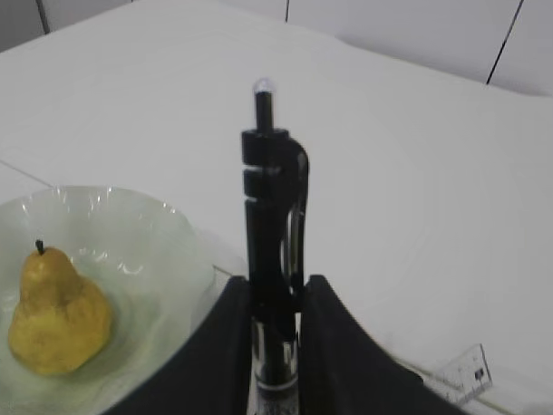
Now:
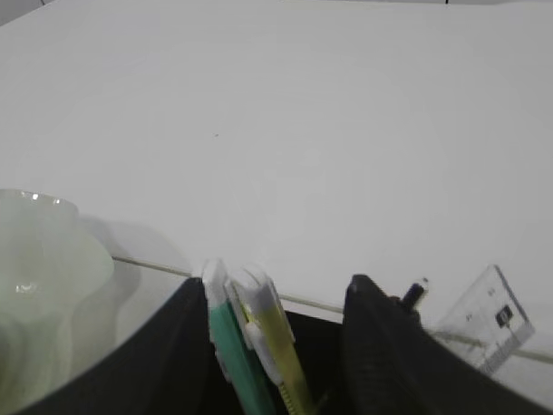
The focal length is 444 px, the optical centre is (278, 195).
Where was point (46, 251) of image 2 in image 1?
[156, 246]
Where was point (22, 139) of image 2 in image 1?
[124, 138]
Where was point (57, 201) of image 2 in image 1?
[173, 211]
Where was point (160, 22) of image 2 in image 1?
[241, 50]
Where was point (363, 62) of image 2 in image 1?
[409, 133]
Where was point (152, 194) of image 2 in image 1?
[227, 213]
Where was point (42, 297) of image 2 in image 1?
[145, 279]
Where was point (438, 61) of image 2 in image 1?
[471, 147]
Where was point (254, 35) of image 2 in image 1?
[320, 84]
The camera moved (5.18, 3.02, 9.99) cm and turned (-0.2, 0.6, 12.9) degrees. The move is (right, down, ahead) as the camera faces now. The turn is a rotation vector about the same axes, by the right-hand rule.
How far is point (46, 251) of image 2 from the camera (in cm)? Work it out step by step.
Same point in image 1: (156, 246)
Lens distortion: small
Without the rotation = (156, 246) rotated by (0.2, -0.6, -12.9) degrees = (165, 271)
Shift in x = 165 - 46 = 119 px
Pixels from centre = 165 - 278 = -113 px
Depth = (focal length × move right - pixels from centre × move ahead) / shift = (444 × 5.18 - (-113) × 9.99) / 119 = (2299.92 - (-1128.87)) / 119 = 3428.79 / 119 = 28.8 cm
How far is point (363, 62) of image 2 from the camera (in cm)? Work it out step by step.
Same point in image 1: (409, 133)
Lens distortion: small
Without the rotation = (409, 133) rotated by (0.2, -0.6, -12.9) degrees = (387, 105)
Shift in y = 105 - 62 = 43 px
Pixels from centre = 105 - 195 = -90 px
Depth = (focal length × move down - pixels from centre × move ahead) / shift = (444 × 3.02 - (-90) × 9.99) / 43 = (1340.88 - (-899.1)) / 43 = 2239.98 / 43 = 52.1 cm
